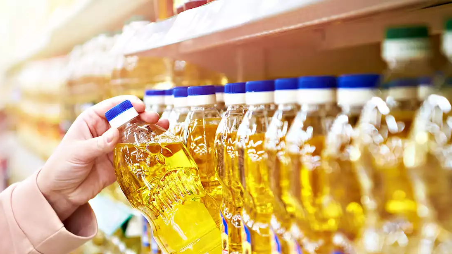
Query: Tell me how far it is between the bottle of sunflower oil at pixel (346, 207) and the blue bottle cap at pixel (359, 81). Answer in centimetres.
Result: That's roughly 11.3 centimetres.
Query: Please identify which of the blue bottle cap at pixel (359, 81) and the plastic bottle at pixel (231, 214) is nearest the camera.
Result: The blue bottle cap, I think.
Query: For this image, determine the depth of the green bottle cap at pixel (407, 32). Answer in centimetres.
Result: Close to 67.8 centimetres.
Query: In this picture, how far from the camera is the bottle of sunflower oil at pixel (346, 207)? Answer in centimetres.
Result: Estimated at 75.7 centimetres.
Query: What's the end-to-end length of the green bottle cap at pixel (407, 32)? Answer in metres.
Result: around 0.033 metres
